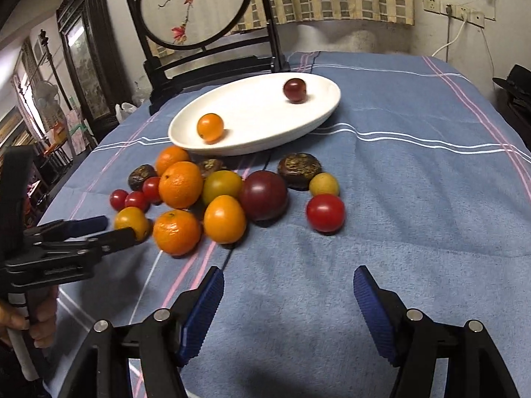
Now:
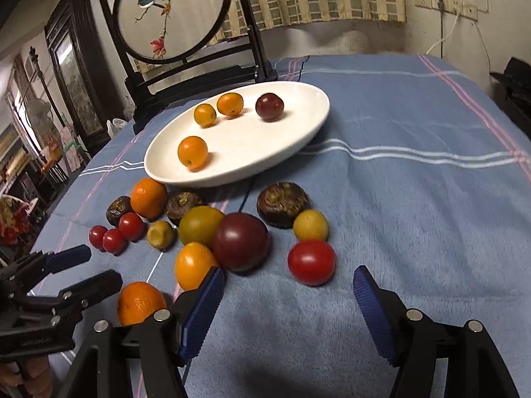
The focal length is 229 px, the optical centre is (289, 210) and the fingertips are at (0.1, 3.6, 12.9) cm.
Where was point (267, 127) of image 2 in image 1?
[287, 107]
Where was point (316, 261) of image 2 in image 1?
[329, 210]
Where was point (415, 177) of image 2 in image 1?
[412, 157]
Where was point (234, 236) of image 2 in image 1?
[260, 189]
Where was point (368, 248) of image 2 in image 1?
[371, 207]
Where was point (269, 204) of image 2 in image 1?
[288, 168]
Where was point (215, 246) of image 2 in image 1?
[241, 199]
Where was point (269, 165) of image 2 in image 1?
[288, 139]
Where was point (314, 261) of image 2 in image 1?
[328, 209]
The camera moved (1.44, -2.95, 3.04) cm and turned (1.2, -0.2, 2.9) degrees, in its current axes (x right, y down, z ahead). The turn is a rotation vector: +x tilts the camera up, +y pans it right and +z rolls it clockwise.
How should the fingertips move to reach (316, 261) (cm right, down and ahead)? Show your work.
Match in image 1: (329, 210)
Lens distortion: small
With the camera's turn undone = (329, 210) rotated by (-1.2, 0.2, -2.9) degrees = (330, 213)
Disparity in y = 213 − 261 = -48 px
Pixels from centre = 213 − 210 = 3 px
Depth = (focal length × move down − pixels from centre × move ahead) / disparity = (229 × (-2.95) − 3 × 3.04) / (-48) = (-675.55 − 9.12) / (-48) = -684.67 / (-48) = 14.3 cm
Right of the camera = (x − centre x) × depth / focal length = (316 − 289) × 14.3 / 229 = 1.7 cm
Down from the camera = (y − centre y) × depth / focal length = (261 − 210) × 14.3 / 229 = 3.2 cm
From the fingertips = (right, down, depth) − fingertips = (1.7, 3.2, 14.3) − (0.1, 3.6, 12.9) = (1.6, -0.4, 1.4) cm
If I closed now, would that point be between the fingertips? maybe
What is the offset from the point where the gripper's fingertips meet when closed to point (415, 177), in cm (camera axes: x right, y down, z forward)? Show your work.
Match in image 1: (412, 157)
Lens distortion: too large to triangulate
Depth by eye ≈ 18.9 cm
Right of the camera ≈ 11.8 cm
Down from the camera ≈ -3.1 cm
From the fingertips = (right, down, depth) − fingertips = (11.8, -3.1, 18.9) − (0.1, 3.6, 12.9) = (11.7, -6.7, 6.0) cm
If I closed now, would that point be between the fingertips? no
